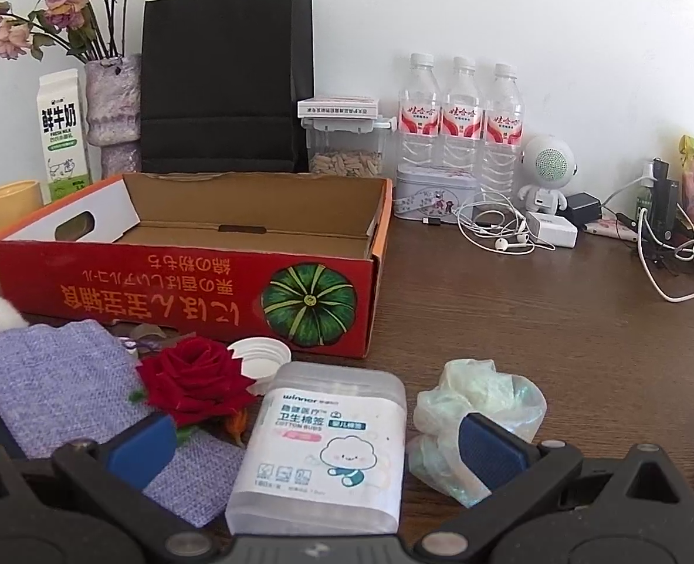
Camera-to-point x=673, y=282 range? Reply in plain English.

About 44.9 cm.

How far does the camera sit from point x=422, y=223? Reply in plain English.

It's 54.9 cm away.

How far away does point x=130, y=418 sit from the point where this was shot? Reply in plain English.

I'd say 18.6 cm.

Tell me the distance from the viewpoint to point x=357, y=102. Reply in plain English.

I'd say 50.4 cm.

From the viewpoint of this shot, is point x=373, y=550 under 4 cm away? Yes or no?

no

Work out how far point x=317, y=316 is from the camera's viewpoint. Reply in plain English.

It's 26.9 cm away.

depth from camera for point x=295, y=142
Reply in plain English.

About 57.5 cm from the camera.

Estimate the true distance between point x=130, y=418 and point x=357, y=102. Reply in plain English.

Looks like 44.3 cm.

